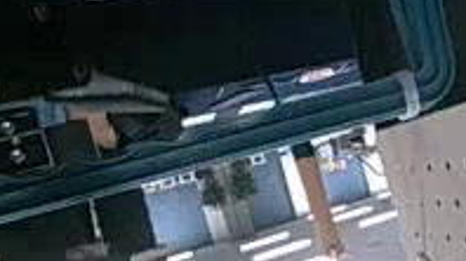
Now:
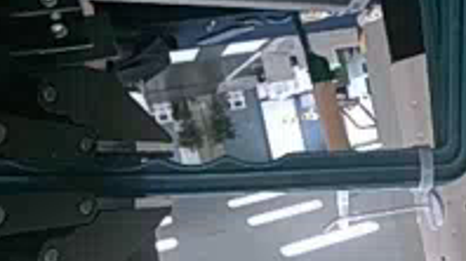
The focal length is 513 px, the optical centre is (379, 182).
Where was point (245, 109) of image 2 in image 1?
[265, 164]
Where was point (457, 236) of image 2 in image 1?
out of view
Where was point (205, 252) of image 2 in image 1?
out of view
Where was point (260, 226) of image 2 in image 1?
out of view
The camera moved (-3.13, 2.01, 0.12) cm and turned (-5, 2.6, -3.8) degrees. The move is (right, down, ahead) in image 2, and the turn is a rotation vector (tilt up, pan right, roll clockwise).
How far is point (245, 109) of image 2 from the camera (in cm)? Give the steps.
Same point in image 1: (265, 164)
Lens distortion: small
With the camera's turn undone = (265, 164) rotated by (5, -2.6, 3.8) degrees = (242, 110)
Disparity in x = 242 - 245 = -3 px, too small to triangulate
Estimated depth ~ 491.0 cm
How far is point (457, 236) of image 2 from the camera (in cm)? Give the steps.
Same point in image 1: out of view, so can't triangulate
Estimated depth ~ 43.7 cm
